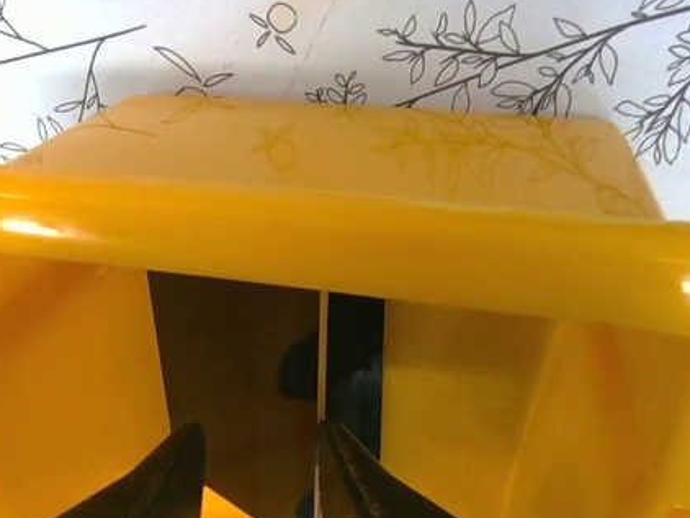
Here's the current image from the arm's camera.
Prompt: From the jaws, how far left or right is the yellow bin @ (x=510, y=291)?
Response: Right by 2.8 cm.

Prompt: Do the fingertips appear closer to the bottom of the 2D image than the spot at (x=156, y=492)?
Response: No.

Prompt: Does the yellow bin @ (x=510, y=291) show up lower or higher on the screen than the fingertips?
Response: Higher.

